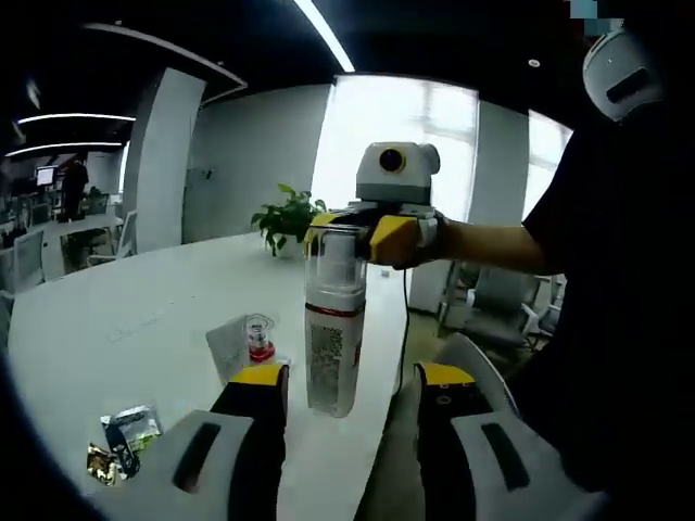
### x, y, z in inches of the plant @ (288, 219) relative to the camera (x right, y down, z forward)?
(-11.5, -7.3, 40.1)

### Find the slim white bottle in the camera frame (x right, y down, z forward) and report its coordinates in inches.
(-0.3, 0.3, 4.2)

